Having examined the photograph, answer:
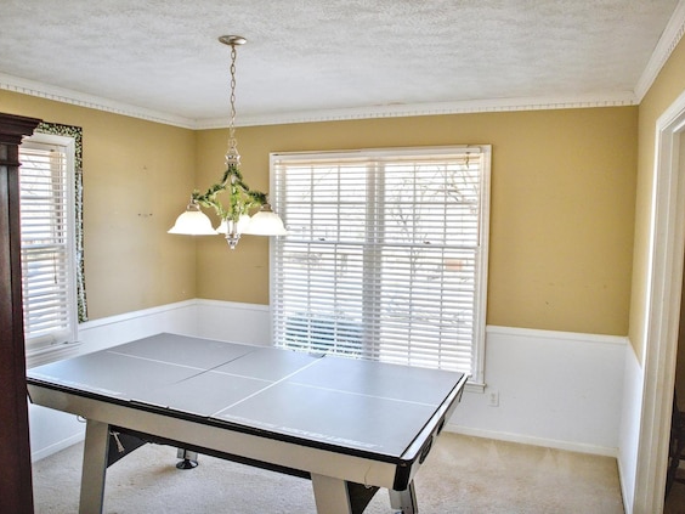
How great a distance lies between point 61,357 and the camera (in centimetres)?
372

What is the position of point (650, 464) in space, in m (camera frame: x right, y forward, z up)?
(1.57, 2.69, -1.06)

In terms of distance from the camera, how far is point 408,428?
7.11ft

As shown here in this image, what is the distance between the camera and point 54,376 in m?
2.78

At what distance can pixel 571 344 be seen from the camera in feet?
12.3

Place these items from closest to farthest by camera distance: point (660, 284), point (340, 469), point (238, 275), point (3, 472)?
point (3, 472)
point (340, 469)
point (660, 284)
point (238, 275)

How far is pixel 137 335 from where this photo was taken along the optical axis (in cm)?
436

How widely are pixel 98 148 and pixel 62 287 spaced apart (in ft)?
3.47

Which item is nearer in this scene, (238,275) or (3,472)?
(3,472)

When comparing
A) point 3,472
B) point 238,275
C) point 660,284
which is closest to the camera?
point 3,472

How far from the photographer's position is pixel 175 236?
4770mm

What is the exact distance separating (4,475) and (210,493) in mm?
2084

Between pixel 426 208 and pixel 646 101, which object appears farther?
pixel 426 208

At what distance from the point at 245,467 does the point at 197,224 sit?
173 centimetres

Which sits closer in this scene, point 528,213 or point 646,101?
point 646,101

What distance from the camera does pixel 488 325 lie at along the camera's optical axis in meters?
3.97

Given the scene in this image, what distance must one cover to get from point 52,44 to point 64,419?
2.56 metres

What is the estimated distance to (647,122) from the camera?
3082mm

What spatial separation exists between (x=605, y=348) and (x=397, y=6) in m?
2.78

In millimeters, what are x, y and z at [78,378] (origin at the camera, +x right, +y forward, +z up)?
(-1379, 2745, -634)

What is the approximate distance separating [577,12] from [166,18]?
5.61 feet

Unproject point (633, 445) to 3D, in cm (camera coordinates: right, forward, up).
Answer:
(162, 294, -105)

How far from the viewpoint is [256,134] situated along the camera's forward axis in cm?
465
